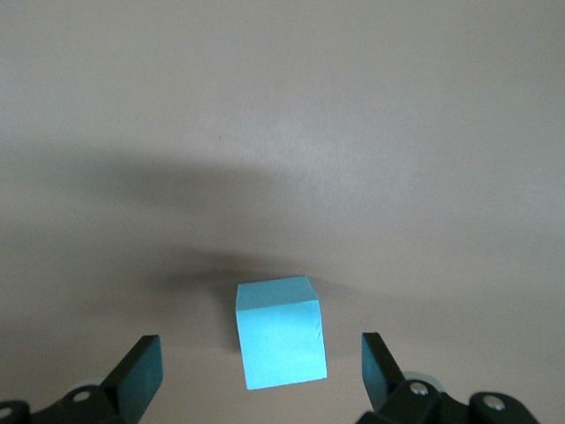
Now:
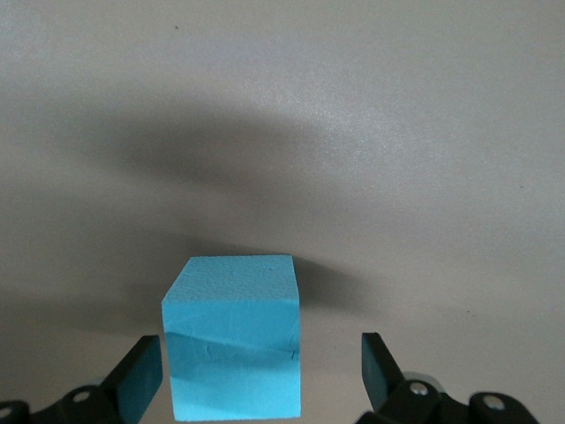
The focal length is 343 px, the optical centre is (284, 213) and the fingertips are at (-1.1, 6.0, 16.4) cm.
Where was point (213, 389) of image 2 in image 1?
[269, 365]
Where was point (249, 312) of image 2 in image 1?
[287, 312]
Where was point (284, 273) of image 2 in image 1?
[305, 287]
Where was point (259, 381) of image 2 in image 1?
[298, 356]
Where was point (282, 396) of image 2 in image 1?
[313, 364]
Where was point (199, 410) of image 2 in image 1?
[262, 380]
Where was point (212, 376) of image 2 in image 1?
[267, 357]
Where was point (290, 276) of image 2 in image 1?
[309, 288]
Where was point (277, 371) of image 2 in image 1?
[308, 348]
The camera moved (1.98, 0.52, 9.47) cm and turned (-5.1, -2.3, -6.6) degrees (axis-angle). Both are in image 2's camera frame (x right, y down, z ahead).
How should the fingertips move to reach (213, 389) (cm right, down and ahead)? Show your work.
Same point in image 1: (269, 365)
Lens distortion: small
Corrected for the turn = (269, 365) rotated by (5.1, 2.3, 6.6) degrees = (268, 328)
Parallax in y = 328 - 389 = -61 px
Pixels from centre = 328 - 213 = 115 px
Depth = (focal length · move down - pixels from centre · move ahead) / parallax = (343 · 0.52 - 115 · 9.47) / (-61) = (178.36 - 1089.05) / (-61) = -910.69 / (-61) = 14.9 cm
Right of the camera = (x - centre x) · depth / focal length = (213 - 284) · 14.9 / 343 = -3.1 cm
Down from the camera = (y - centre y) · depth / focal length = (389 - 213) · 14.9 / 343 = 7.6 cm
From the fingertips = (right, down, depth) - fingertips = (-3.1, 7.6, 14.9) - (-1.1, 6.0, 16.4) = (-2.0, 1.6, -1.5) cm
Would closing now pinch that exact spot? maybe
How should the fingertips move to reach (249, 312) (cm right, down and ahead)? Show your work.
Same point in image 1: (287, 312)
Lens distortion: small
Corrected for the turn = (287, 312) rotated by (5.1, 2.3, 6.6) degrees = (291, 280)
Parallax in x = 291 - 249 = 42 px
Pixels from centre = 291 - 284 = 7 px
Depth = (focal length · move right - pixels from centre · move ahead) / parallax = (343 · 1.98 - 7 · 9.47) / 42 = (679.14 - 66.29) / 42 = 612.85 / 42 = 14.6 cm
Right of the camera = (x - centre x) · depth / focal length = (249 - 284) · 14.6 / 343 = -1.5 cm
Down from the camera = (y - centre y) · depth / focal length = (312 - 213) · 14.6 / 343 = 4.2 cm
From the fingertips = (right, down, depth) - fingertips = (-1.5, 4.2, 14.6) - (-1.1, 6.0, 16.4) = (-0.4, -1.8, -1.8) cm
Would closing now pinch that exact spot? no
